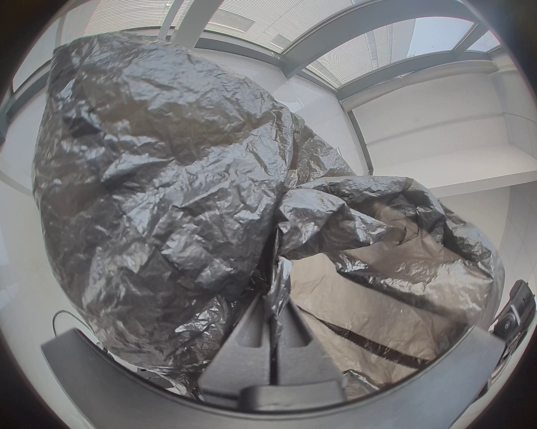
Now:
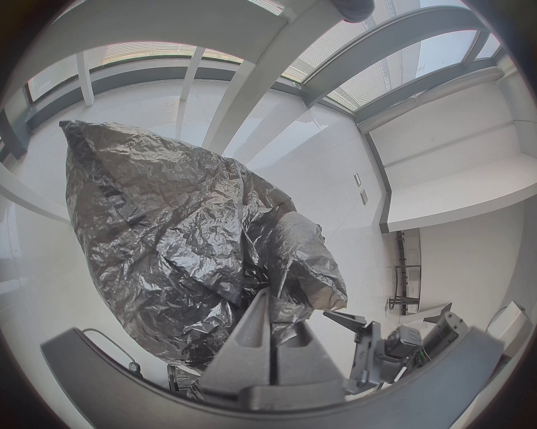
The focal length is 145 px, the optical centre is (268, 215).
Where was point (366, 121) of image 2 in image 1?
[349, 98]
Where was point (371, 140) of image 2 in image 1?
[353, 118]
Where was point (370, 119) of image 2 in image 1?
[353, 96]
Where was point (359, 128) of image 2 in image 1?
[342, 105]
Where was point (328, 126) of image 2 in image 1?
[309, 99]
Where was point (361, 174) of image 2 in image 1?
[342, 149]
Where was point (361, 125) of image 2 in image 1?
[344, 102]
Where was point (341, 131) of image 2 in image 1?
[322, 105]
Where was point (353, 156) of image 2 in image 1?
[335, 131]
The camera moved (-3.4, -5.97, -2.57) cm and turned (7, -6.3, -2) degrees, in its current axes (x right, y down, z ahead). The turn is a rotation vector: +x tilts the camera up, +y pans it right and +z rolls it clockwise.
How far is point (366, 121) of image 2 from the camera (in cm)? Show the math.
Match in image 1: (349, 98)
Lens distortion: too large to triangulate
Estimated depth: about 154.4 cm
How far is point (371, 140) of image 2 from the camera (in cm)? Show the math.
Match in image 1: (353, 118)
Lens distortion: too large to triangulate
Estimated depth: about 184.0 cm
